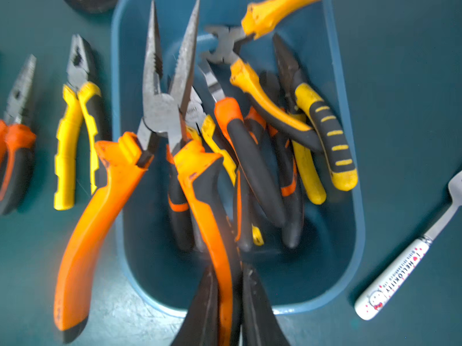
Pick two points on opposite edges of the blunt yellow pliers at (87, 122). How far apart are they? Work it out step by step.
Physical size ≈ 4.9 cm
Edge pixels: (59, 121), (106, 124)
Size in pixels = sqrt((106 - 59)^2 + (124 - 121)^2) = 47 px
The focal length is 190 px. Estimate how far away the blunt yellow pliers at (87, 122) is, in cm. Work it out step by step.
Distance = focal length * physical size / size in pixels = 190 * 4.9 / 47 = 19.8 cm
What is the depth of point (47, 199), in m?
0.219
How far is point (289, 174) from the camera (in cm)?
16.7
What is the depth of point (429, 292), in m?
0.175
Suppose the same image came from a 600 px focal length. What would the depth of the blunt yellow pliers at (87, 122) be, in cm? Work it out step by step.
Distance = focal length * physical size / size in pixels = 600 * 4.9 / 47 = 62.6 cm
